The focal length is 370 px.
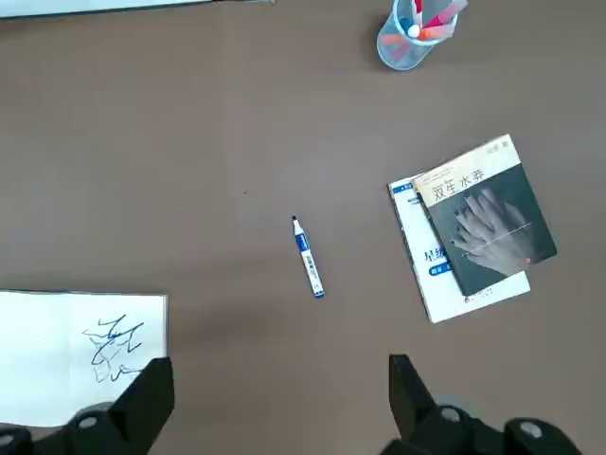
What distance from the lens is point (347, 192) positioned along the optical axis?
594mm

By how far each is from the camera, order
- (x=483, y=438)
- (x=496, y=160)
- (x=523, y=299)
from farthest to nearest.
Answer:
1. (x=523, y=299)
2. (x=496, y=160)
3. (x=483, y=438)

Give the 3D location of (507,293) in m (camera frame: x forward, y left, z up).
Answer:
(0.599, -0.334, -0.106)

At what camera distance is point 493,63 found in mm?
595

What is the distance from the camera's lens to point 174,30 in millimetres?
578

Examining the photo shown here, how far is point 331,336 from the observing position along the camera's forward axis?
60.1cm

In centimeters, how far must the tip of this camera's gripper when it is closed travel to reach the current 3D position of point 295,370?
48.0

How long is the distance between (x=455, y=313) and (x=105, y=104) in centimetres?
65.6

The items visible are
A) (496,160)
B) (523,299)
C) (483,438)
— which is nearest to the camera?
(483,438)

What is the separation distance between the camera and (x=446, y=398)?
2.004 feet

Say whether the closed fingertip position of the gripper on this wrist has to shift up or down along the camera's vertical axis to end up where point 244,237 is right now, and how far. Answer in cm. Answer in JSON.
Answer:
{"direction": "up", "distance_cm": 4.1}

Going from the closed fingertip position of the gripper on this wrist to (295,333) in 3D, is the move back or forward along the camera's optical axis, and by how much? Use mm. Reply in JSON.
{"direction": "forward", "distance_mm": 444}

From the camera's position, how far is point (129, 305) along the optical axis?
22.97 inches

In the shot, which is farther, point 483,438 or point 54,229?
point 54,229

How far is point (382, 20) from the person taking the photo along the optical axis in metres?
0.588

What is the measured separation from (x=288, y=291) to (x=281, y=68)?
358mm

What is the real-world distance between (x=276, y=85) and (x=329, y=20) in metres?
0.137

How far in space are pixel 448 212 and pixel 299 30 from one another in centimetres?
37.5

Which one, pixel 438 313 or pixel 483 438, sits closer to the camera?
pixel 483 438

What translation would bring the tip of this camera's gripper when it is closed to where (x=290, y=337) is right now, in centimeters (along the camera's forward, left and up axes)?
(44.4, 1.4, -12.3)

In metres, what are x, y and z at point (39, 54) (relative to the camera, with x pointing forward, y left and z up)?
(0.572, 0.416, 0.275)

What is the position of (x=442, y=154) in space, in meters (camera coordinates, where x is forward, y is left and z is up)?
(0.597, -0.226, 0.121)

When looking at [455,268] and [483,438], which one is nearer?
[483,438]

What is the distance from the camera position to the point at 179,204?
586 mm

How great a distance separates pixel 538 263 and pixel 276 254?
43.8cm

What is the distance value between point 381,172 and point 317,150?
0.109 metres

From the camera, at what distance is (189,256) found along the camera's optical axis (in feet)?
1.933
